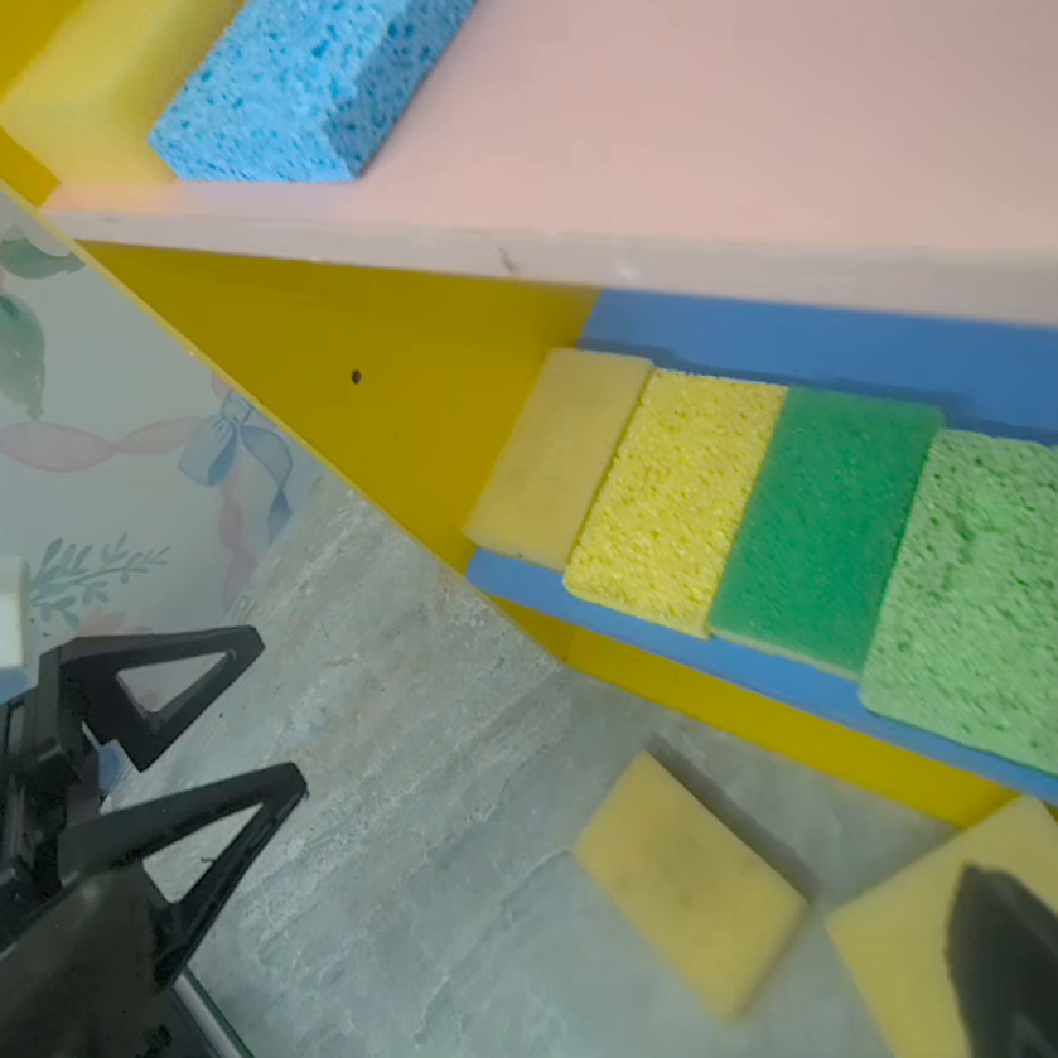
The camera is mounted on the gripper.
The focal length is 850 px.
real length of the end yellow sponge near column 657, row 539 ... 0.120m
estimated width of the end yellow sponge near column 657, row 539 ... 0.071m
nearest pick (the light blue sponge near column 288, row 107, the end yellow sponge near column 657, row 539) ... The light blue sponge
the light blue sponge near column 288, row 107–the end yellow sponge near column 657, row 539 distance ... 0.262m
